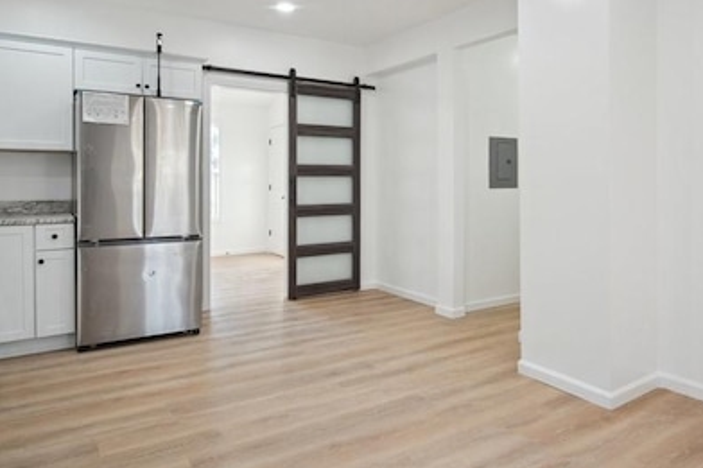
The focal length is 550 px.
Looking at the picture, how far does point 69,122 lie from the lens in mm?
4367

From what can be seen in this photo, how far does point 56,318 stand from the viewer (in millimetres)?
4188

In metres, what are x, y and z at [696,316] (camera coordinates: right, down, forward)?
(1.91, 0.46, 2.83)

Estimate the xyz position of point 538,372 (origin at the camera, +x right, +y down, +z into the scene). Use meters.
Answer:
(1.13, 0.83, 3.22)

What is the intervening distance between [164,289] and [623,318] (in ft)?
10.6

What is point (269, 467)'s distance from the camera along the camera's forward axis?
2.41 meters

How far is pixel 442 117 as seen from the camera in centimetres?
482

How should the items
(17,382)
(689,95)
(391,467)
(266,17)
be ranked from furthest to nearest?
(266,17), (17,382), (689,95), (391,467)

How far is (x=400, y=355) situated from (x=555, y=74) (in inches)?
82.0

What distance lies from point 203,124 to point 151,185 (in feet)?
2.74

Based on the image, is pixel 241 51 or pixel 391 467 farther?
pixel 241 51

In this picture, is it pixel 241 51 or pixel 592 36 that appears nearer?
pixel 592 36

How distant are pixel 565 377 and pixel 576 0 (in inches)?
83.3

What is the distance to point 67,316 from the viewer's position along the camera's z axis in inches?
166

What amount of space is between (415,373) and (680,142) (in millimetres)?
2063

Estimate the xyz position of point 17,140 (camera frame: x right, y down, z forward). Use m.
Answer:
(-2.33, -0.67, 4.24)

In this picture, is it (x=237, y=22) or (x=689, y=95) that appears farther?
(x=237, y=22)

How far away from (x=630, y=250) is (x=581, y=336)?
55 centimetres

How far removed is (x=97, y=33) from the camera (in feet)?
15.4

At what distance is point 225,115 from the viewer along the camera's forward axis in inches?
355

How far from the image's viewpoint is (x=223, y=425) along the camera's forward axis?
284 cm

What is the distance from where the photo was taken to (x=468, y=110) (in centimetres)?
486

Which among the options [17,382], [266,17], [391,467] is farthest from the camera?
[266,17]
